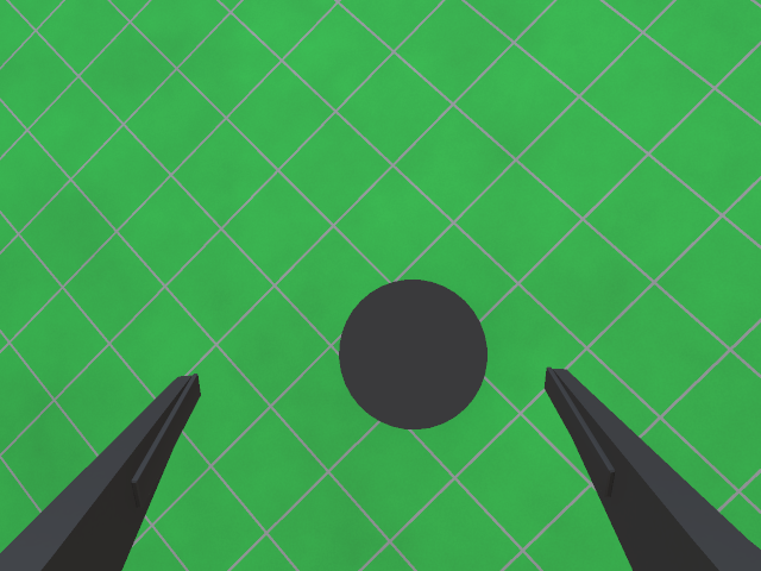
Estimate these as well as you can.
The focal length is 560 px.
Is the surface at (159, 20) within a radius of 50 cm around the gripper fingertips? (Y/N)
Y.
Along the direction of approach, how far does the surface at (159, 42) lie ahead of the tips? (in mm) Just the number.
207
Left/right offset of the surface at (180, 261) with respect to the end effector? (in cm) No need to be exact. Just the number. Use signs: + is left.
+10
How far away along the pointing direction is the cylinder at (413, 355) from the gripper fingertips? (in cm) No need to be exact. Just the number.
5
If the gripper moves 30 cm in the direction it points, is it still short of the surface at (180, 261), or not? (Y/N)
N.
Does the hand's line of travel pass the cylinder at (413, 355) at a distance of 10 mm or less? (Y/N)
N.
